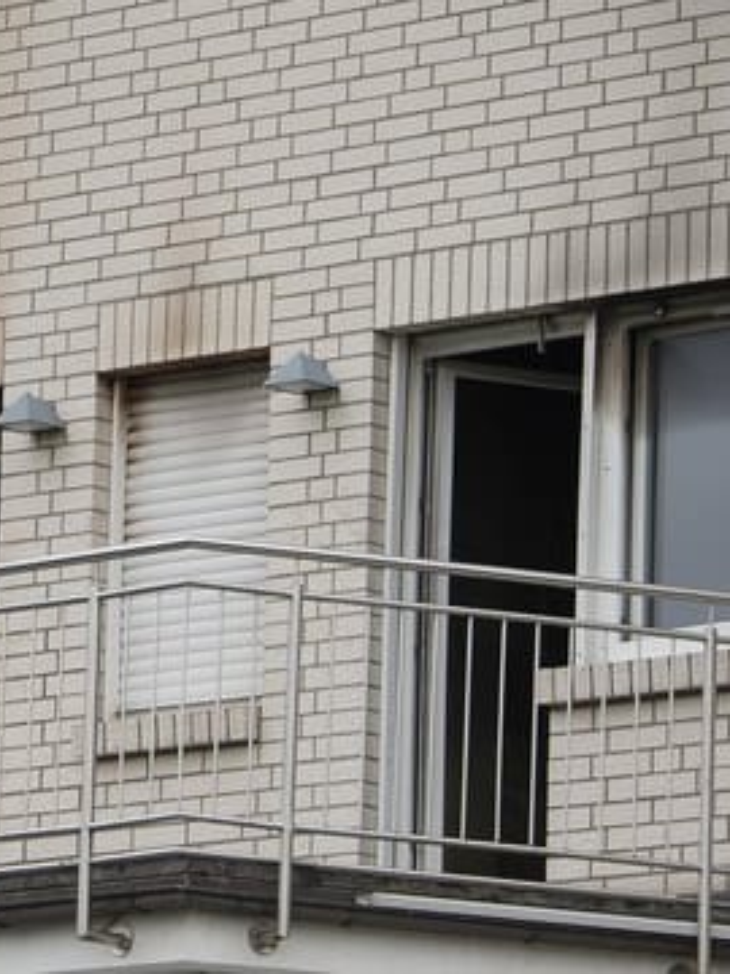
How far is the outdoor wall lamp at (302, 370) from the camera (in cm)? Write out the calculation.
Opposite edges: (265, 383), (338, 383)
True span: about 27.7 cm
Span in pixels = 338 - 265 = 73 px
Focal length: about 5100 px
Distance from the camera = focal length * true span / span in pixels = 5100 * 27.7 / 73 = 1935.2 cm
